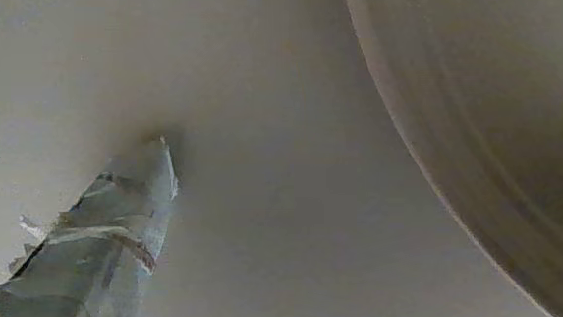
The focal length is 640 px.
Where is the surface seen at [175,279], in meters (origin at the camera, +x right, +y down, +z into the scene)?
(-0.022, 0.025, 0.134)

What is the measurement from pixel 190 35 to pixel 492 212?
73mm

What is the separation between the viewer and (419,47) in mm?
130

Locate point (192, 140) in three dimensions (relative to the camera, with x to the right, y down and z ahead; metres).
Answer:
(-0.018, -0.003, 0.139)

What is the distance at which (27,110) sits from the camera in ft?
0.46

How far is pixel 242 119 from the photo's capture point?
0.454ft

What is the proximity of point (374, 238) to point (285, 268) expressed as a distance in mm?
20

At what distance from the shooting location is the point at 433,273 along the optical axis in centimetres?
12.8

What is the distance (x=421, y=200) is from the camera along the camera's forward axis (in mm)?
131

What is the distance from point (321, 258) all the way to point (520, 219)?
42mm

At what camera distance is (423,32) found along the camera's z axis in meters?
0.13

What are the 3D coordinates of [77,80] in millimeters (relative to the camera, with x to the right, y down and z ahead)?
(-42, -16, 142)

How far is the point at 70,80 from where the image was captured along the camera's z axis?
142 mm

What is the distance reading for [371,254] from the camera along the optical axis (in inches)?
5.14

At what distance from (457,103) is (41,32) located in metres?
0.09

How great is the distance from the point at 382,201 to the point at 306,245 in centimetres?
1.9

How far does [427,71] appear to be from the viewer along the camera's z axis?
0.13 metres

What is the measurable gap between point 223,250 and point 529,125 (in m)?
0.07
